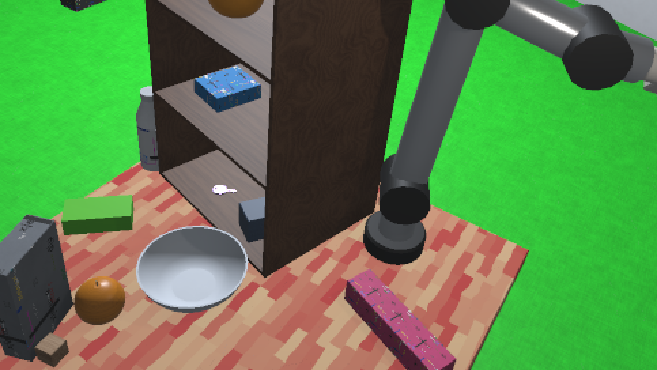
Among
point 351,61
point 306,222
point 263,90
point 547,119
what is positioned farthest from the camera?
point 547,119

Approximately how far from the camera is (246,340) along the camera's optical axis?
90.3cm

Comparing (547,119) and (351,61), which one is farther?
(547,119)

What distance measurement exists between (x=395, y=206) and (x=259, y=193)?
0.915 feet

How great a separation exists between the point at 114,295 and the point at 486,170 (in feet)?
5.847

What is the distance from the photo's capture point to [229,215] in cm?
107.6

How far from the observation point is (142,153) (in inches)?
44.67

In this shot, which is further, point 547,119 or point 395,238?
point 547,119

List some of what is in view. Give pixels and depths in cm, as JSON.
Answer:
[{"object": "block", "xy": [97, 215], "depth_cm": 101.6}, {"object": "cube", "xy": [52, 350], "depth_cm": 83.7}, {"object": "bowl", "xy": [192, 268], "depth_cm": 98.7}]

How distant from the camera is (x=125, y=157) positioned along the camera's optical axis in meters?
2.275

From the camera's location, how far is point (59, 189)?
6.951 ft

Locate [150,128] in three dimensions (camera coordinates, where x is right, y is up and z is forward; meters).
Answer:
(-0.307, 0.098, 1.093)

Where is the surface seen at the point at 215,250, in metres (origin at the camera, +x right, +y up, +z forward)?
(-0.175, -0.101, 0.997)

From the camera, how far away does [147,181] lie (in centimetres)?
113.3

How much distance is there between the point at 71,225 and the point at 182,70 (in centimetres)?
30.1

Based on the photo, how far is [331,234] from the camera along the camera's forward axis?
1061 mm

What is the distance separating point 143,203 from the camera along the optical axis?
42.95 inches

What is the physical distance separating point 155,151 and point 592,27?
29.52 inches
